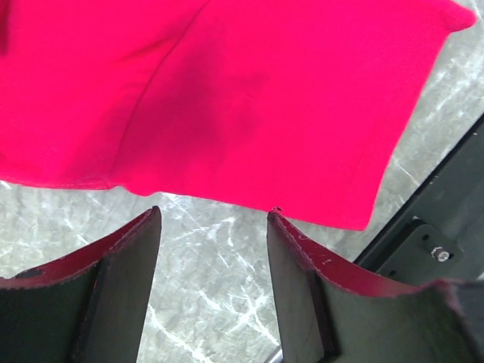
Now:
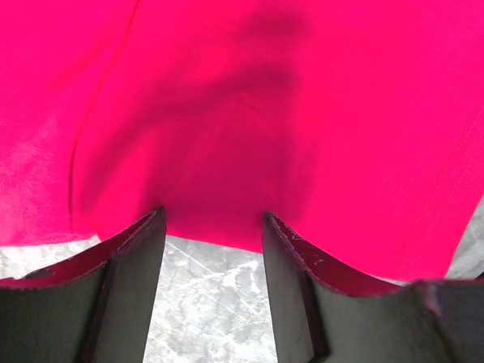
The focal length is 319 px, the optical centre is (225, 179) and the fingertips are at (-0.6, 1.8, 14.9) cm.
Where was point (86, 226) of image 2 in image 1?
[121, 179]
